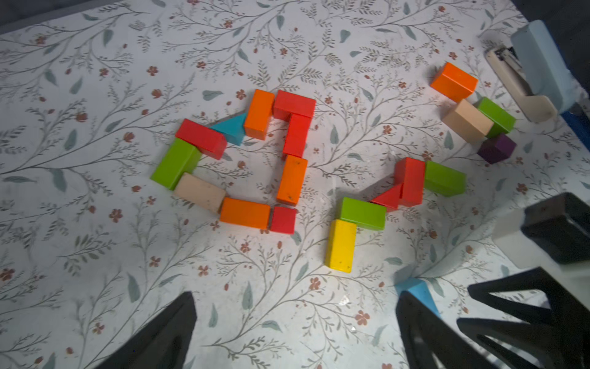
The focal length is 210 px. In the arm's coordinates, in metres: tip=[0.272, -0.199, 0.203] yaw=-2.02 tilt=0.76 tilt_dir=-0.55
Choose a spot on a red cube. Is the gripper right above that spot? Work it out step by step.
Red cube: at (283, 214)
Going straight down, the gripper lands at: (281, 266)
Gap right in the picture ≈ 0.000 m
Gap up in the picture ≈ 0.061 m
Picture right, in the arm's axes = (cos(yaw), sin(yaw)) = (cos(-2.02), sin(-2.02)) = (-0.434, -0.901)
Picture up, in the arm's axes = (-sin(yaw), cos(yaw)) = (0.901, -0.434)
Move = gap right × picture right + gap up × picture up = 0.000 × (-0.434, -0.901) + 0.061 × (0.901, -0.434) = (0.055, -0.026) m
New position = tip + move = (0.272, -0.199) + (0.055, -0.026) = (0.327, -0.225) m
Distance to move = √(0.055² + (-0.026)²) = 0.061 m
Lined up (within 0.02 m)? 0.061 ≥ 0.02, so no
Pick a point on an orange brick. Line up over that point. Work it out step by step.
Orange brick: at (455, 83)
Going straight down, the gripper lands at: (281, 266)
Gap right in the picture ≈ 0.280 m
Gap up in the picture ≈ 0.265 m
Picture right, in the arm's axes = (cos(yaw), sin(yaw)) = (cos(-2.02), sin(-2.02)) = (-0.434, -0.901)
Picture up, in the arm's axes = (-sin(yaw), cos(yaw)) = (0.901, -0.434)
Move = gap right × picture right + gap up × picture up = 0.280 × (-0.434, -0.901) + 0.265 × (0.901, -0.434) = (0.117, -0.367) m
New position = tip + move = (0.272, -0.199) + (0.117, -0.367) = (0.389, -0.566) m
Distance to move = √(0.117² + (-0.367)²) = 0.385 m
Lined up already (within 0.02 m)? 0.385 ≥ 0.02, so no
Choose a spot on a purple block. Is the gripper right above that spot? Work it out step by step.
Purple block: at (496, 149)
Going straight down, the gripper lands at: (281, 266)
Gap right in the picture ≈ 0.327 m
Gap up in the picture ≈ 0.160 m
Picture right, in the arm's axes = (cos(yaw), sin(yaw)) = (cos(-2.02), sin(-2.02)) = (-0.434, -0.901)
Picture up, in the arm's axes = (-sin(yaw), cos(yaw)) = (0.901, -0.434)
Move = gap right × picture right + gap up × picture up = 0.327 × (-0.434, -0.901) + 0.160 × (0.901, -0.434) = (0.002, -0.364) m
New position = tip + move = (0.272, -0.199) + (0.002, -0.364) = (0.274, -0.563) m
Distance to move = √(0.002² + (-0.364)²) = 0.364 m
Lined up (within 0.02 m)? 0.364 ≥ 0.02, so no
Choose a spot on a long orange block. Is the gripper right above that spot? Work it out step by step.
Long orange block: at (296, 164)
Going straight down, the gripper lands at: (281, 266)
Gap right in the picture ≈ 0.016 m
Gap up in the picture ≈ 0.123 m
Picture right, in the arm's axes = (cos(yaw), sin(yaw)) = (cos(-2.02), sin(-2.02)) = (-0.434, -0.901)
Picture up, in the arm's axes = (-sin(yaw), cos(yaw)) = (0.901, -0.434)
Move = gap right × picture right + gap up × picture up = 0.016 × (-0.434, -0.901) + 0.123 × (0.901, -0.434) = (0.104, -0.068) m
New position = tip + move = (0.272, -0.199) + (0.104, -0.068) = (0.376, -0.267) m
Distance to move = √(0.104² + (-0.068)²) = 0.124 m
Lined up (within 0.02 m)? 0.124 ≥ 0.02, so no
